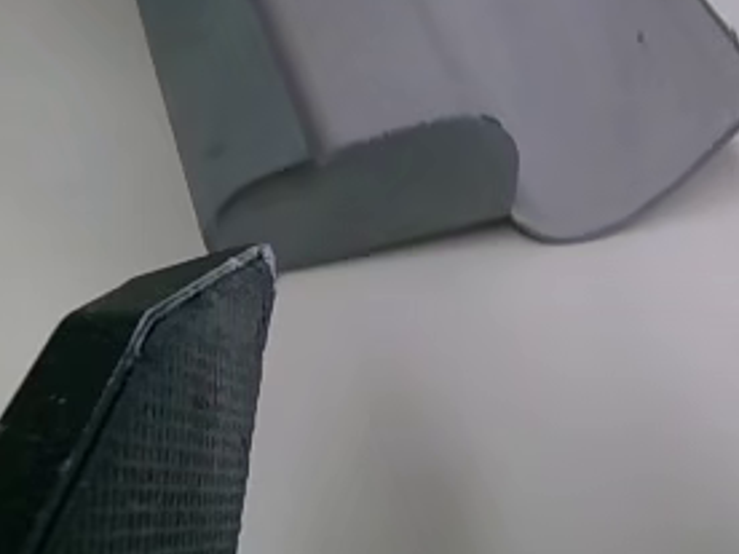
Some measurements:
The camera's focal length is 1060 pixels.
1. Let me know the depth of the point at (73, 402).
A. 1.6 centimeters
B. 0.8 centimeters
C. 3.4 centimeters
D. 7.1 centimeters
D.
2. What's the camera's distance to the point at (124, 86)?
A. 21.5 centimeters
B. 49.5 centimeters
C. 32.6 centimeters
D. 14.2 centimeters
A.
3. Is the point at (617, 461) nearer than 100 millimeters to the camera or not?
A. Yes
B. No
B.
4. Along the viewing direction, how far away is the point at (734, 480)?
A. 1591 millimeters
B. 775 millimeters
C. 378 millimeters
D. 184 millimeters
D.
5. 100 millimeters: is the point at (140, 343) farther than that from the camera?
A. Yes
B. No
B.
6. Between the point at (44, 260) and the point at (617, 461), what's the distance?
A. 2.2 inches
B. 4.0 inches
B.
